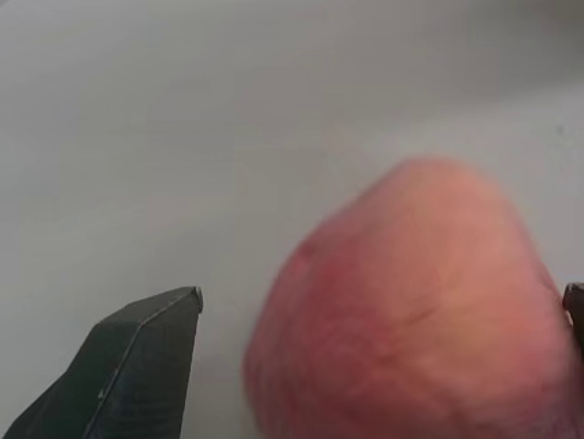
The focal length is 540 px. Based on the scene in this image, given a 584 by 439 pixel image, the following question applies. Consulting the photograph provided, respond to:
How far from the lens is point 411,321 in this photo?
7.4 cm

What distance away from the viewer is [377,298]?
0.078 meters

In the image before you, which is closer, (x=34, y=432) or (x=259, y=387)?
(x=34, y=432)

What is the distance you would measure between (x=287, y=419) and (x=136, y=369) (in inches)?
1.17

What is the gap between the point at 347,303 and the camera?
0.081 m

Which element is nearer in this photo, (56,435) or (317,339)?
(56,435)

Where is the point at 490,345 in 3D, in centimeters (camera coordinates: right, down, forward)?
(2.8, 1.8, 7.3)

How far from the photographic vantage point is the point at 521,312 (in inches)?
3.08

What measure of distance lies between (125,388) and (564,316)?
6.7 centimetres

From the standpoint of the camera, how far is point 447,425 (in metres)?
0.070

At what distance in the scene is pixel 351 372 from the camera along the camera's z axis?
7.6 cm

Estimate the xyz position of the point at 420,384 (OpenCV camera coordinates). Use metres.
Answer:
(0.017, 0.022, 0.071)

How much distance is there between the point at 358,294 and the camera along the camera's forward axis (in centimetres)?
8.0

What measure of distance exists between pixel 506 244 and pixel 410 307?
23mm

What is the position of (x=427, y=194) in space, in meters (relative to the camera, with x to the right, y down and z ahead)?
(0.023, -0.004, 0.091)

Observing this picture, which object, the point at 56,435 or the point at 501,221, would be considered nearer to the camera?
the point at 56,435

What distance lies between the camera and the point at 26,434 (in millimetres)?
60

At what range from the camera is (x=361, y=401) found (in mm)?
74

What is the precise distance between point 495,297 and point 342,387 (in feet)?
0.086
